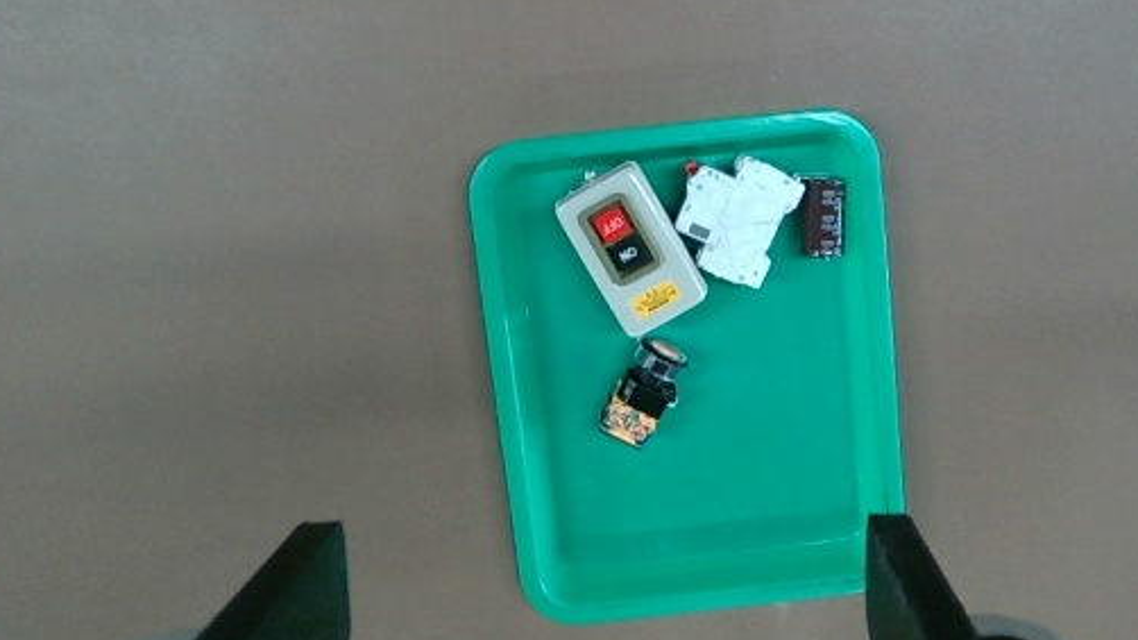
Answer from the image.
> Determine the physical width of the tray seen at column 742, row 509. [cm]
~26.2 cm
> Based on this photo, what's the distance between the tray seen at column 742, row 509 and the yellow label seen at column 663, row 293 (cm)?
~18.3 cm
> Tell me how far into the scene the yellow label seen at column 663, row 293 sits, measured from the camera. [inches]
~21.5 in
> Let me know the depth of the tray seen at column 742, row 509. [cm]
~61.7 cm
